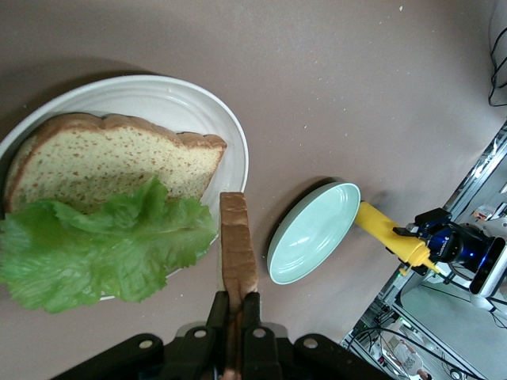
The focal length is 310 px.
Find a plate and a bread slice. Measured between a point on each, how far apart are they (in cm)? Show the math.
Plate: pixel (314, 227), depth ≈ 52.3 cm
Bread slice: pixel (80, 158), depth ≈ 19.6 cm
Gap across the image ≈ 22.6 cm
Depth gap = 52.3 − 19.6 = 32.7 cm
Straight-line distance = √(gap across the image² + depth gap²) = √(22.6² + 32.7²) = 39.7 cm
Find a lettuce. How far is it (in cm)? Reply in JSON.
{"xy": [66, 257], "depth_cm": 20.0}
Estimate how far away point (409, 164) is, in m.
0.69
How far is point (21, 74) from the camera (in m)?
0.17
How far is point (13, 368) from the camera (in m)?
0.28
